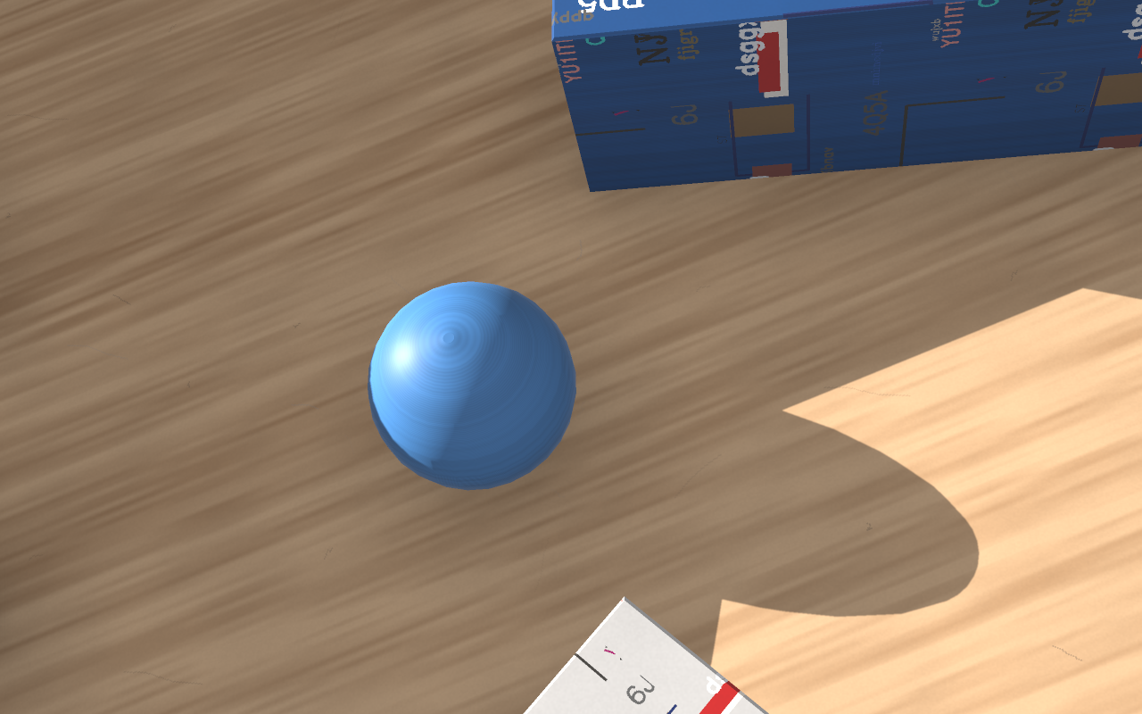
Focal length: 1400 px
The distance between the lens and the surface at (817, 130) is 411 mm.
Measured from the camera, the ball at (471, 386) is 356 mm away.
The z-distance from the camera to the surface at (561, 291) is 426 mm.
The nearer to the camera, of the surface at (805, 594) and the surface at (286, 221), is the surface at (805, 594).
